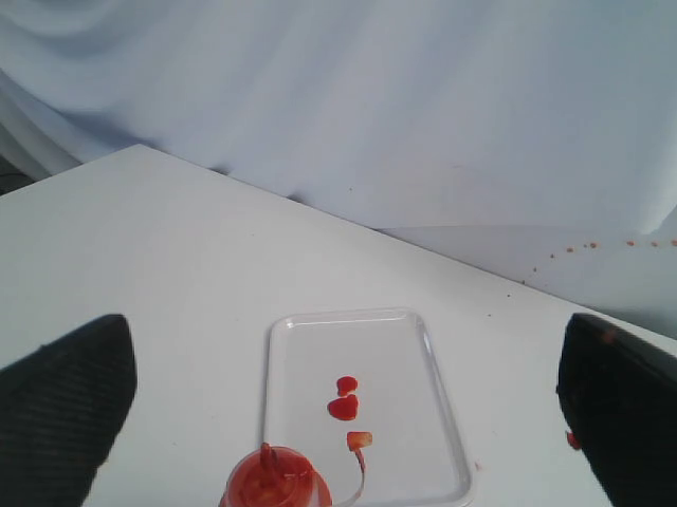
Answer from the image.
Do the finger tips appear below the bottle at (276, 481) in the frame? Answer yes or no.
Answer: no
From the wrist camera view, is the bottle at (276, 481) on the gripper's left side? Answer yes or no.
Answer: yes
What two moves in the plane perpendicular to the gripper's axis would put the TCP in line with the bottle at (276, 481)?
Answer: left 35 millimetres, then down 163 millimetres
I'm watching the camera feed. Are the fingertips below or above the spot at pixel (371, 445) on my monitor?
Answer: above
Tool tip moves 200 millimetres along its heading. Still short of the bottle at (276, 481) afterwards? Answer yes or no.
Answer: no
